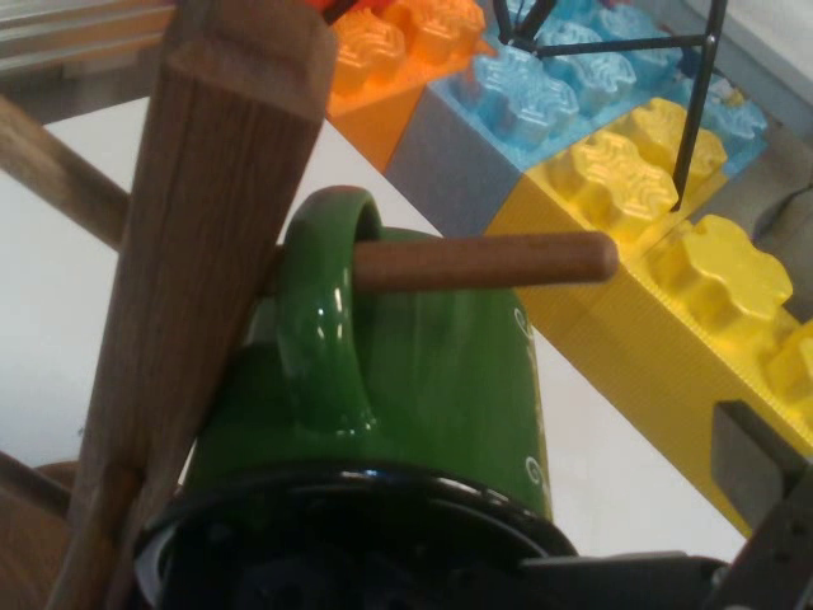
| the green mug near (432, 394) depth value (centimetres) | 14.2 |
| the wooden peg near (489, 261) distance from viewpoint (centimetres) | 12.9 |
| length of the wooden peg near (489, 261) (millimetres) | 44 |
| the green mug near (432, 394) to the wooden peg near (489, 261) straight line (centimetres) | 2.9 |
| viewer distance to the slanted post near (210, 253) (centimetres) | 12.0 |
